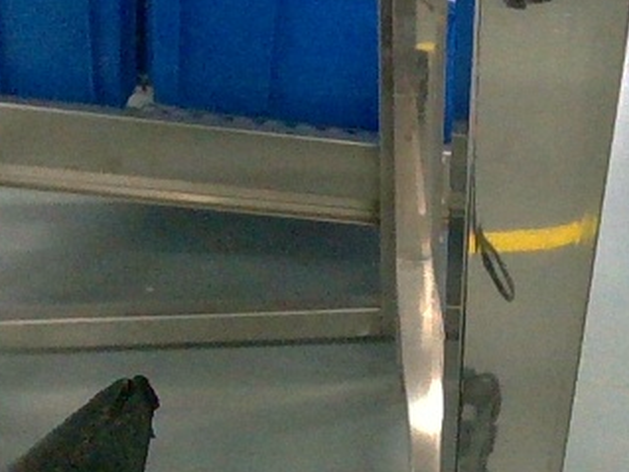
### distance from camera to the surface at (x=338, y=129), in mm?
919 millimeters

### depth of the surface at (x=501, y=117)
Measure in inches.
7.9 inches

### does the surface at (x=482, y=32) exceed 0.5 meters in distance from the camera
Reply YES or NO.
NO

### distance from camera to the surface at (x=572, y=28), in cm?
18.7 centimeters

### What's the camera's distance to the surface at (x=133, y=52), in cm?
89.4 centimeters

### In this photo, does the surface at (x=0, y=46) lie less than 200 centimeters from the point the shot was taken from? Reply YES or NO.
YES

